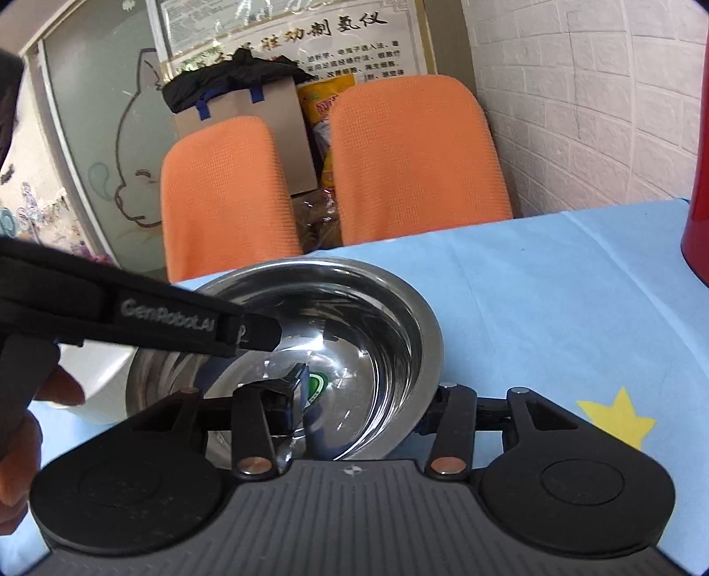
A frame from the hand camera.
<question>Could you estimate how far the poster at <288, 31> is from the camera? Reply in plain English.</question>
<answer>The distance from the camera to the poster at <288, 31> is 860 mm.</answer>
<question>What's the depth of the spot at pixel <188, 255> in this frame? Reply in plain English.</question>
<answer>The range from the camera to the spot at pixel <188, 255> is 765 mm.</answer>
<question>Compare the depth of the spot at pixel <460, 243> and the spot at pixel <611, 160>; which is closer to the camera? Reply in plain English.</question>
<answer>Weighing the spot at pixel <460, 243> against the spot at pixel <611, 160> for camera distance, the nearer is the spot at pixel <460, 243>.</answer>
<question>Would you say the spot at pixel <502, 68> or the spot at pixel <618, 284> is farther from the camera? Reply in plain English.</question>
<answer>Of the spot at pixel <502, 68> and the spot at pixel <618, 284>, the one with the larger depth is the spot at pixel <502, 68>.</answer>
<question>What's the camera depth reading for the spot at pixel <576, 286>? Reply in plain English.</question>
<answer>The camera is separated from the spot at pixel <576, 286> by 202 mm.</answer>
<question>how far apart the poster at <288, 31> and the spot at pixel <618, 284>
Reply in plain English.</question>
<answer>As the crow flies, the poster at <288, 31> to the spot at pixel <618, 284> is 1177 mm.</answer>
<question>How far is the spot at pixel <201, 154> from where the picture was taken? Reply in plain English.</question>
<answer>The picture puts the spot at pixel <201, 154> at a depth of 679 mm.</answer>
